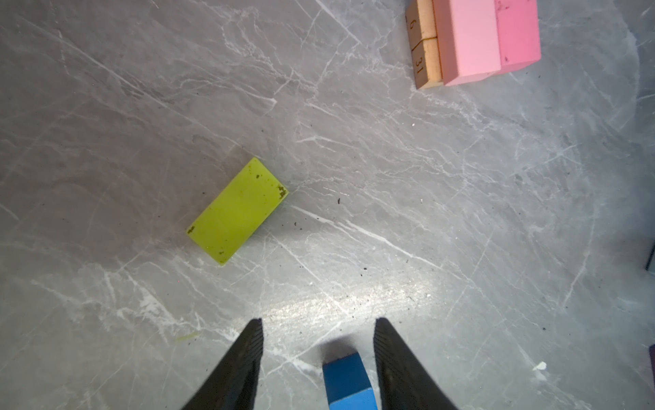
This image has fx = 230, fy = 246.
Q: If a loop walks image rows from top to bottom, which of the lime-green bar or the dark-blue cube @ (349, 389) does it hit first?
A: the lime-green bar
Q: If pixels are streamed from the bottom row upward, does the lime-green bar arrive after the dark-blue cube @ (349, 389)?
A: yes
